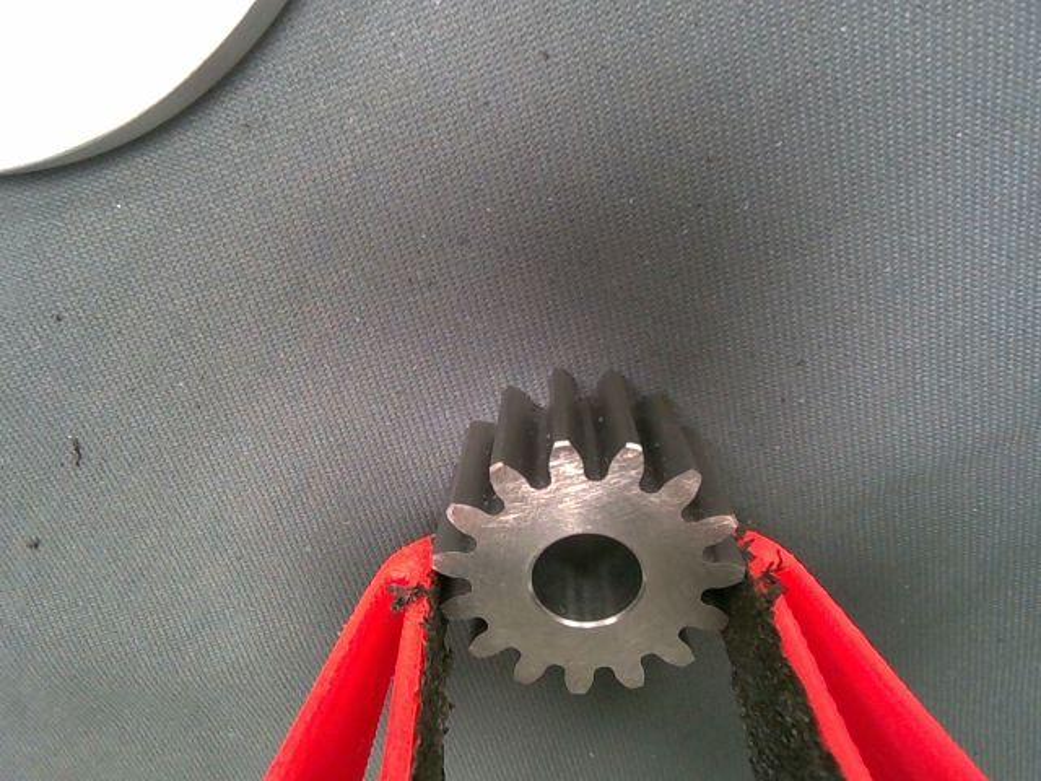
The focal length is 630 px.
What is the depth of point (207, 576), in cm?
11.6
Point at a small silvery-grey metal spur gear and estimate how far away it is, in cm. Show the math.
Pixel: (588, 597)
Opposite edges: (503, 398), (643, 668)
Apparent size = √((643 − 503)² + (668 − 398)²) = 304 px
Real size ≈ 4.3 cm
Depth = focal length × real size ÷ apparent size = 630 × 4.3 ÷ 304 = 8.9 cm
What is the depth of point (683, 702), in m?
0.125
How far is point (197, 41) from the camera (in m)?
0.077
